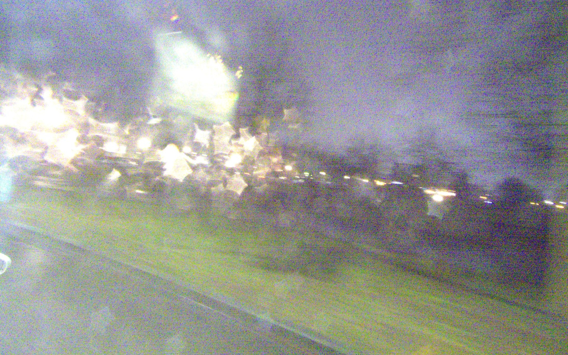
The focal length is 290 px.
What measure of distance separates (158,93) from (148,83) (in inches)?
7.5

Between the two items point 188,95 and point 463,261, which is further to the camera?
point 463,261

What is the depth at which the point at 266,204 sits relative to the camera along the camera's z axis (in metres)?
13.3

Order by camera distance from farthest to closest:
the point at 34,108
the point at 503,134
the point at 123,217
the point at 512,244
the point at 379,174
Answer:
the point at 379,174
the point at 34,108
the point at 503,134
the point at 512,244
the point at 123,217

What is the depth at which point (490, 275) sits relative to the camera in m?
5.70

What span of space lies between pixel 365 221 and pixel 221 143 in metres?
7.13

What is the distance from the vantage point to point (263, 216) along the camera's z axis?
9.81 m

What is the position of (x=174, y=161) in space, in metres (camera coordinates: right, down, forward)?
(-26.05, -5.56, 68.94)

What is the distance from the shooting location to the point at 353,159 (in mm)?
41901

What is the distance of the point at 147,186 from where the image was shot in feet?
62.8

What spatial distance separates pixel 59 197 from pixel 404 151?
3654 cm

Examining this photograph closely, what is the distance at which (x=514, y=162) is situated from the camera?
11344 millimetres

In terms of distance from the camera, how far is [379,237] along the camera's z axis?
27.7 feet

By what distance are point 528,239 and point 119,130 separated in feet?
56.4

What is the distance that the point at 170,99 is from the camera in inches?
183

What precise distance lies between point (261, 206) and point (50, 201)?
7.16 m

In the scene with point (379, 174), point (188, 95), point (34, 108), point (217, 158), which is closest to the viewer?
point (188, 95)

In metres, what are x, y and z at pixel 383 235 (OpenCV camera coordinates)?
(3.00, 1.46, 8.91)

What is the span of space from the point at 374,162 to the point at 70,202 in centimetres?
4064

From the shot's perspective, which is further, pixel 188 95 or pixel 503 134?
pixel 503 134

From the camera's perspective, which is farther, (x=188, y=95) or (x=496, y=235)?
(x=496, y=235)

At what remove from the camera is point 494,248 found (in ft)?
28.1

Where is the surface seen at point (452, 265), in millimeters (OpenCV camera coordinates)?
(3508, 1616, 6139)
